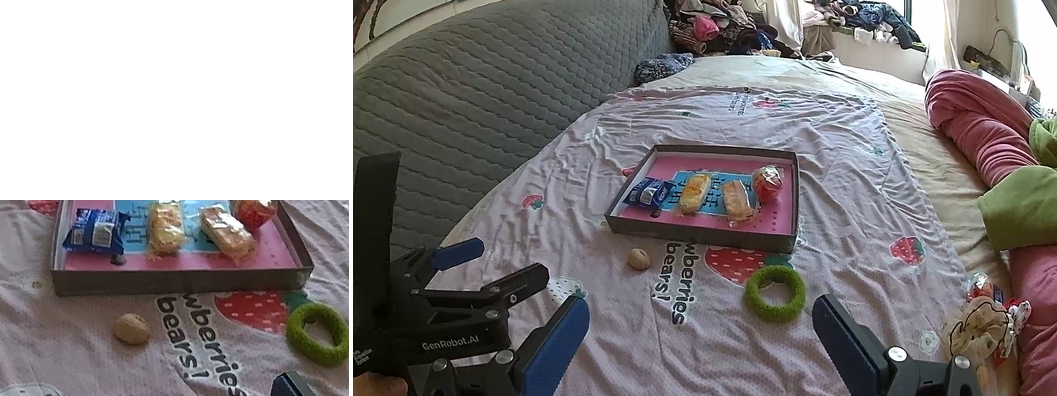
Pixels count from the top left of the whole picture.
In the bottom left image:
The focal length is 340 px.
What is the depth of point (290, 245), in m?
0.420
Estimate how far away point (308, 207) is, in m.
0.504
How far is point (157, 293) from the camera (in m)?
0.380
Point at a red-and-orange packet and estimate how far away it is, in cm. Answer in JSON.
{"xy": [253, 205], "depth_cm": 41.7}
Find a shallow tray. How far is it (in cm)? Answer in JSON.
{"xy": [182, 281], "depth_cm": 36.7}
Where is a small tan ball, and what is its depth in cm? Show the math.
Position in the image: (131, 328)
Edges: (114, 322), (150, 337)
Apparent size = sqrt((150 - 114)^2 + (337 - 322)^2) = 39 px
Actual size: about 3.7 cm
Depth = focal length * actual size / apparent size = 340 * 3.7 / 39 = 32.3 cm
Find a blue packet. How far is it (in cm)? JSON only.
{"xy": [95, 230], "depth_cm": 39.5}
